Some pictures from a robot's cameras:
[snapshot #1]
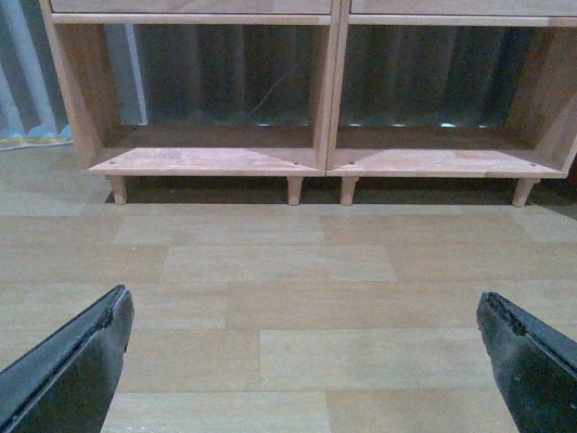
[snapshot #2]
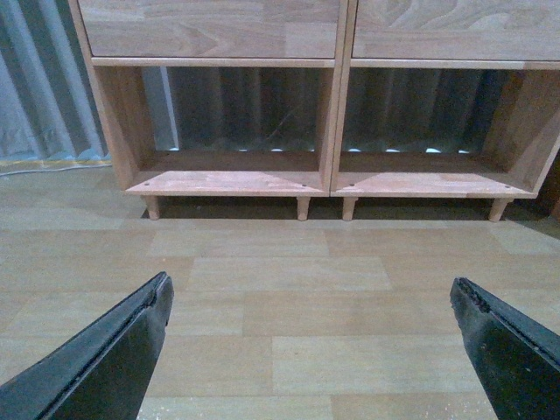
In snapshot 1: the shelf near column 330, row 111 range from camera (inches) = 38.4
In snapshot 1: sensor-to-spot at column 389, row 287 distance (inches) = 35.8
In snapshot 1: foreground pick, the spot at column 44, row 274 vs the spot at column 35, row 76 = spot at column 44, row 274
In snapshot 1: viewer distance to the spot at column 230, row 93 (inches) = 49.2
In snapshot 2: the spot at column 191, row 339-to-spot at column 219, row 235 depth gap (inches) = 12.2
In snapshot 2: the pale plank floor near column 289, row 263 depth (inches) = 36.3
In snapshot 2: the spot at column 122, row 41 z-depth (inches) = 31.0
